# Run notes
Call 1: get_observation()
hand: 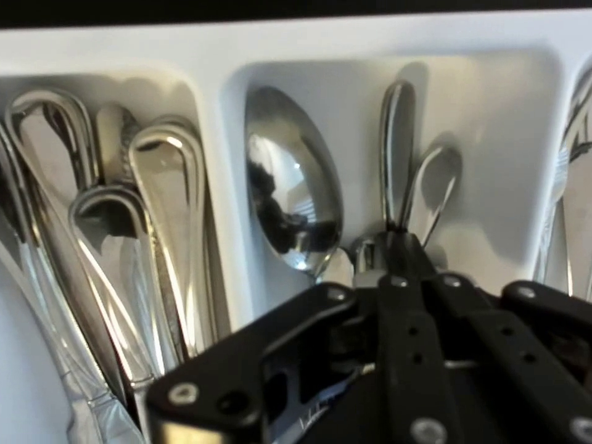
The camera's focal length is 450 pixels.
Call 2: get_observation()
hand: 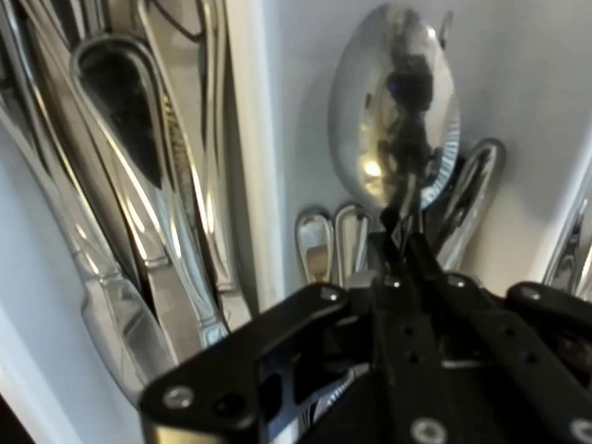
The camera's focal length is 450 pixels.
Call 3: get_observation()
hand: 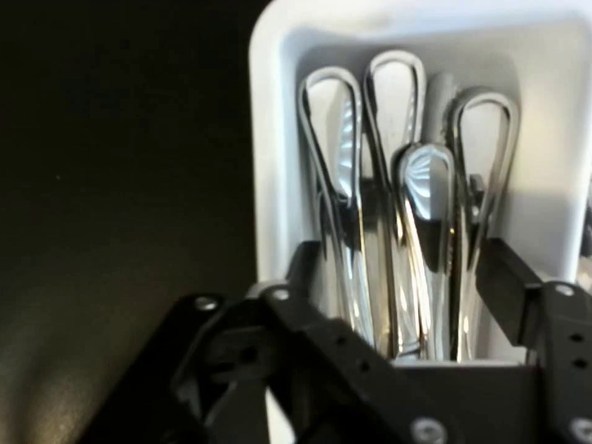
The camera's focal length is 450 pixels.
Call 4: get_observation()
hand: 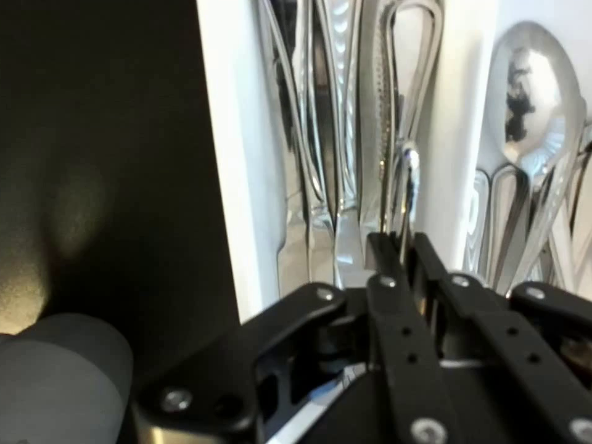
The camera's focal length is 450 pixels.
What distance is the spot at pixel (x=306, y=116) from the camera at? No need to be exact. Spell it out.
one hundred ninety-eight millimetres
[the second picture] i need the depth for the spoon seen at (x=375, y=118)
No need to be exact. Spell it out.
one hundred forty-seven millimetres
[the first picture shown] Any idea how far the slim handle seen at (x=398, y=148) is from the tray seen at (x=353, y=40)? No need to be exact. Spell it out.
fifty-three millimetres
